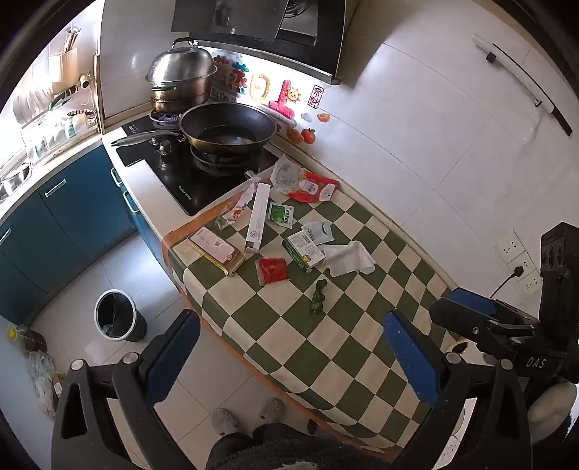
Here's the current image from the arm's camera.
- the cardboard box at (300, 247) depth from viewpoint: 576 mm.
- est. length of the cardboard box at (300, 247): 102 mm.
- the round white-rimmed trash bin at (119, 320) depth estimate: 855 mm.
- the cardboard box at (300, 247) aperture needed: 72 mm.
